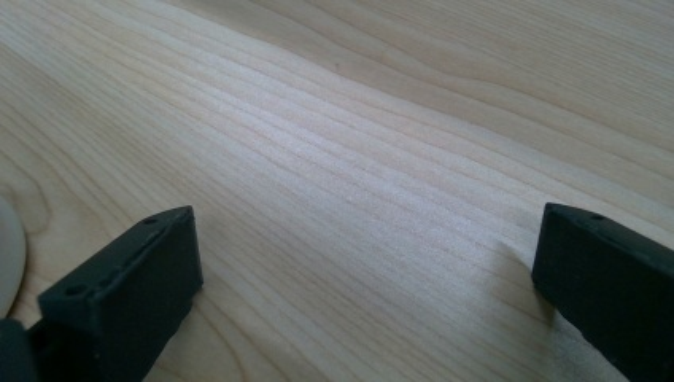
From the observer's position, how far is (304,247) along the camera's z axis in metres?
0.100

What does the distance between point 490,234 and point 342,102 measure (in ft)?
0.217

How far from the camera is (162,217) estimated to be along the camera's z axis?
7.5cm

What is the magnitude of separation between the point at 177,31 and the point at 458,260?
13.9 cm

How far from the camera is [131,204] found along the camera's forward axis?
0.106 metres

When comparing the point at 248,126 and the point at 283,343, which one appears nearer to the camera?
the point at 283,343

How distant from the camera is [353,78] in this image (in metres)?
0.130

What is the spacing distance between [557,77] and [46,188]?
0.597 ft

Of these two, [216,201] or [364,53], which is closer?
[216,201]

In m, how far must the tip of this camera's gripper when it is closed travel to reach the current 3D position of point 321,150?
0.024

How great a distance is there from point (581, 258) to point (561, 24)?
12.2cm

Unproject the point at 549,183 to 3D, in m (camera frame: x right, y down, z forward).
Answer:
(0.068, -0.002, 0.109)

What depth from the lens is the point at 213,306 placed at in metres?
0.093

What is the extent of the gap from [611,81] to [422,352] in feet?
0.403

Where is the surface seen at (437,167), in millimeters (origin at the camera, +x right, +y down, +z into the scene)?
(33, -7, 112)

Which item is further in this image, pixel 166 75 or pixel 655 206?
pixel 166 75

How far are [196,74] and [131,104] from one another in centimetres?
2.6

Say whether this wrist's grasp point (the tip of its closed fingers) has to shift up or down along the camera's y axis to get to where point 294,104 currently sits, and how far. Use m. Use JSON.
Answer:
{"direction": "up", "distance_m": 0.038}

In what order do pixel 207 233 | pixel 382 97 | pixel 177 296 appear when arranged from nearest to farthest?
pixel 177 296 < pixel 207 233 < pixel 382 97

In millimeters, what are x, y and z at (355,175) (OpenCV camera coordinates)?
(6, -5, 111)

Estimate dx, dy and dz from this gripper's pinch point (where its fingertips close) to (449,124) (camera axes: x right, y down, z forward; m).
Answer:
(0.030, -0.029, 0.008)

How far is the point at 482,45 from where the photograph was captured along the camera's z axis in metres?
0.138

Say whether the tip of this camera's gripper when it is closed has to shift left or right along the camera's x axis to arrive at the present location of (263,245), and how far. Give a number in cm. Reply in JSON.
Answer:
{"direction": "left", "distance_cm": 3.0}

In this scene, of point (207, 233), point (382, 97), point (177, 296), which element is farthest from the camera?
point (382, 97)

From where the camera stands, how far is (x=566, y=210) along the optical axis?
0.072 m

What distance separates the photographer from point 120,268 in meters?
0.058

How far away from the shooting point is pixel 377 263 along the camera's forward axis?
98 mm
